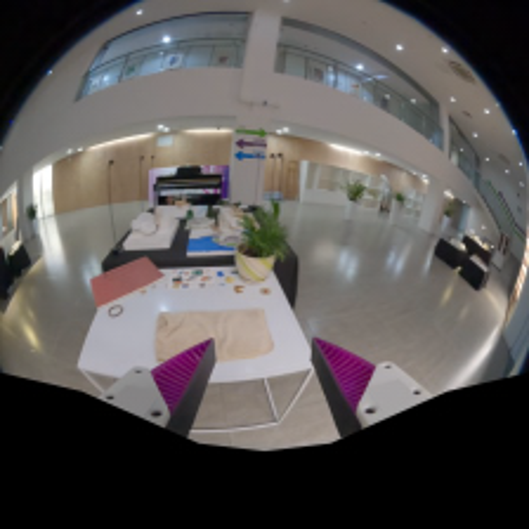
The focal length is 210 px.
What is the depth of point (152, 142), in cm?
430.8
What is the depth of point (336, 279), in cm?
257.3
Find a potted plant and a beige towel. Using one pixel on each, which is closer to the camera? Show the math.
Potted plant: at (263, 244), depth ≈ 82.1 cm
Beige towel: at (239, 334), depth ≈ 65.0 cm
Comparison: 65.0 < 82.1
Answer: beige towel
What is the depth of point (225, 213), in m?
1.644
